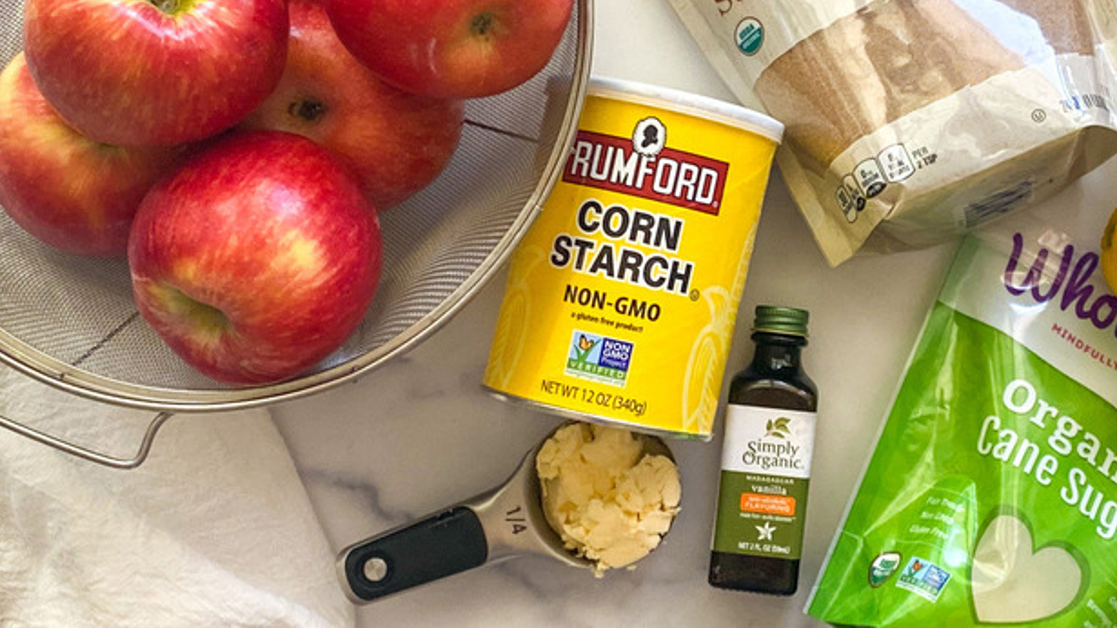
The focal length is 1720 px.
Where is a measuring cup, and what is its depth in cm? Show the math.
Position in the image: (465, 536)
Endpoints: (342, 583), (672, 456)
Span in pixels = sqrt((672 - 342)^2 + (583 - 456)^2) = 354 px
True span: about 13.2 cm
Depth = focal length * true span / span in pixels = 1720 * 13.2 / 354 = 64.1 cm
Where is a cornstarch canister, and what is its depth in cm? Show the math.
Position in the image: (636, 264)
Endpoints: (578, 412), (698, 97)
Span in pixels = sqrt((698 - 578)^2 + (412 - 97)^2) = 337 px
True span: about 11.8 cm
Depth = focal length * true span / span in pixels = 1720 * 11.8 / 337 = 60.2 cm
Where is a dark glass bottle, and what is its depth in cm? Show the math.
Position in the image: (767, 461)
Endpoints: (752, 588), (781, 309)
Span in pixels = sqrt((781 - 752)^2 + (588 - 309)^2) = 281 px
True span: about 10.3 cm
Depth = focal length * true span / span in pixels = 1720 * 10.3 / 281 = 63.0 cm
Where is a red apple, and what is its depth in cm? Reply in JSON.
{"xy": [153, 20], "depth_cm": 52.9}
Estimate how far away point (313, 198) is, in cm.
55.7
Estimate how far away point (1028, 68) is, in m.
0.60
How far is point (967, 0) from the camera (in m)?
0.61
